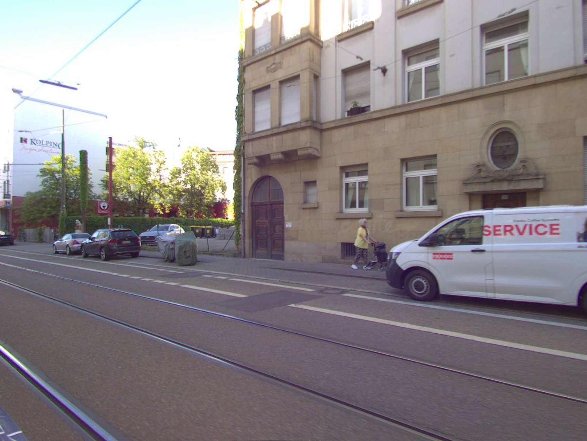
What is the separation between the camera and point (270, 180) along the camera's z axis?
54.3ft

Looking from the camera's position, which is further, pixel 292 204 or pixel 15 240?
pixel 15 240

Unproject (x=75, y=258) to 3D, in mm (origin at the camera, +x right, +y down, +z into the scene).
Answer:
(-12578, 2110, 20493)

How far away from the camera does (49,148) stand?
45.4 m

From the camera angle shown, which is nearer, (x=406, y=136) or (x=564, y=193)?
(x=564, y=193)

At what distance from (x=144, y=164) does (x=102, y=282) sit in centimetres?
4314

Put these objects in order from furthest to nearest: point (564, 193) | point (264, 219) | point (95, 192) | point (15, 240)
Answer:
point (95, 192) > point (15, 240) > point (264, 219) > point (564, 193)

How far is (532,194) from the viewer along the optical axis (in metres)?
10.3

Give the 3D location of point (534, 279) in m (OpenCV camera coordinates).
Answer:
(4.32, 1.03, 6.80)

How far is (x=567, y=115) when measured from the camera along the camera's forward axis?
385 inches

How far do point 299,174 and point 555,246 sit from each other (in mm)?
9805

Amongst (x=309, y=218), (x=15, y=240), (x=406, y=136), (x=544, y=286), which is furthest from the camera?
(x=15, y=240)

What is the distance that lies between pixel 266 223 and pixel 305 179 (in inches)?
120

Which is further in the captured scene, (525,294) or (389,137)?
(389,137)

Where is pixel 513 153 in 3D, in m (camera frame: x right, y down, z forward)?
(6.26, -1.87, 10.77)

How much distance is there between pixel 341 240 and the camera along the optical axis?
13.9 metres

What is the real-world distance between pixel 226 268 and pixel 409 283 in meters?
7.49

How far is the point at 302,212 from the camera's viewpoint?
1504cm

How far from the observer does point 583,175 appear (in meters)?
9.58

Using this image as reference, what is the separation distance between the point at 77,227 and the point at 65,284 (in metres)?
24.3

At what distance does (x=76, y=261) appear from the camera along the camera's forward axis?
1770 cm

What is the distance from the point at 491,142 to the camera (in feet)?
36.5

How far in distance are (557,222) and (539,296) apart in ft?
4.28
